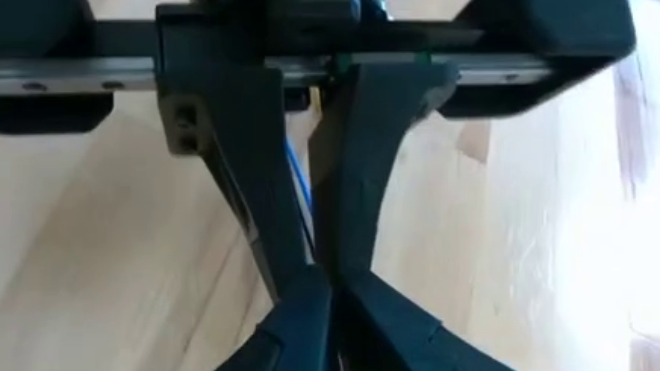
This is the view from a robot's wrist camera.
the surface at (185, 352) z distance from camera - 17 centimetres
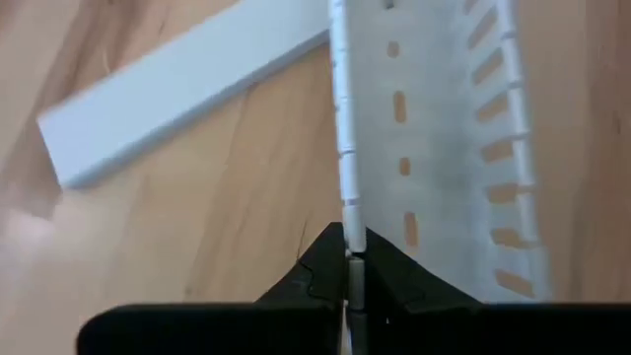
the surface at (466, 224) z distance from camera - 17 centimetres
